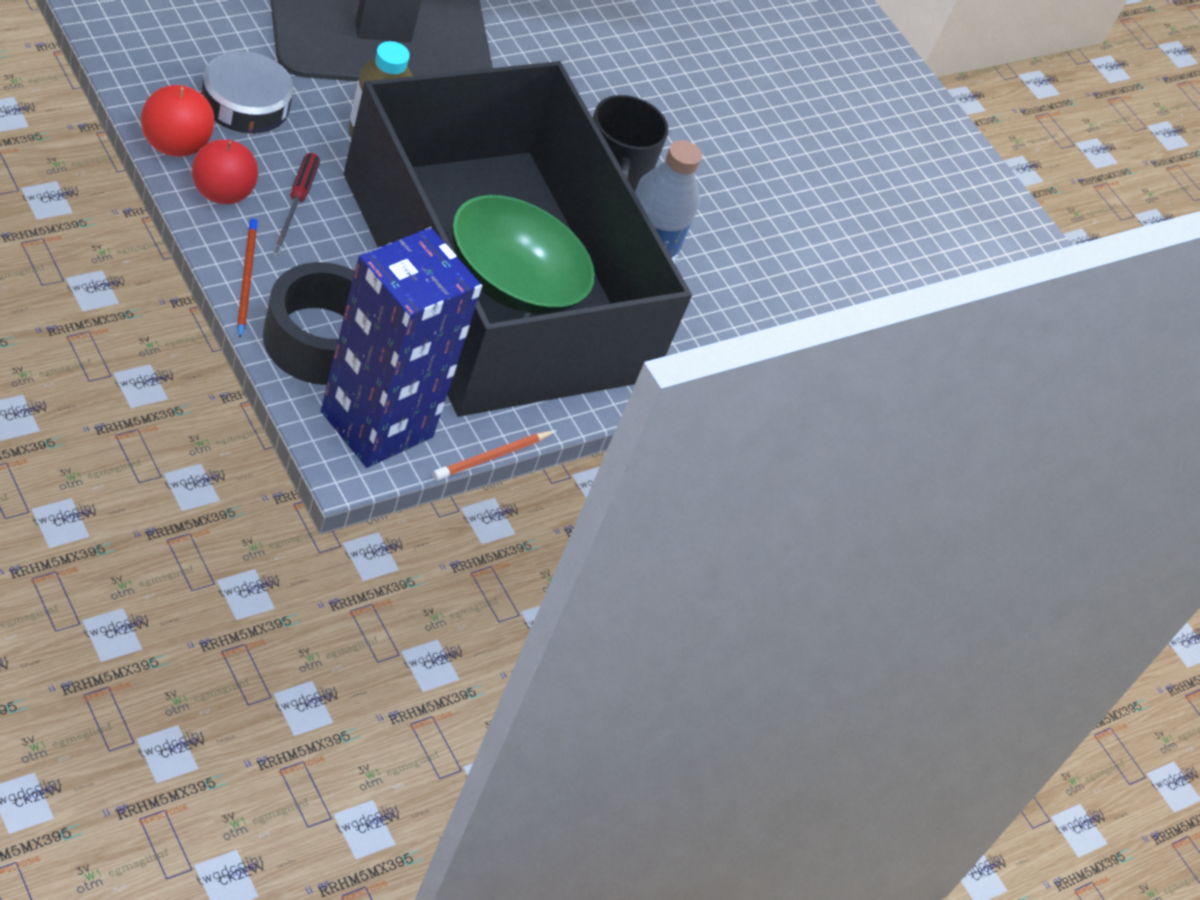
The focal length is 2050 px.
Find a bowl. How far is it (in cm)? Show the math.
Pixel: (521, 255)
Opposite edges: (454, 222), (590, 290)
Size in pixels = √((590 − 454)² + (290 − 222)²) = 152 px
Real size ≈ 14.0 cm
Distance = focal length × real size ÷ size in pixels = 2050 × 14.0 ÷ 152 = 188.8 cm
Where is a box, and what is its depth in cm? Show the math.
Pixel: (398, 346)
Opposite edges: (340, 329), (455, 366)
Size in pixels = √((455 − 340)² + (366 − 329)²) = 121 px
Real size ≈ 10.0 cm
Distance = focal length × real size ÷ size in pixels = 2050 × 10.0 ÷ 121 = 169.4 cm
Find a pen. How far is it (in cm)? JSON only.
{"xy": [247, 276], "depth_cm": 183.6}
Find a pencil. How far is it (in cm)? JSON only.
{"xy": [489, 455], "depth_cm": 178.1}
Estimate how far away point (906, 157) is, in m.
2.187
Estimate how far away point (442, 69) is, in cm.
206.7
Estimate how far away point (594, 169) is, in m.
1.919
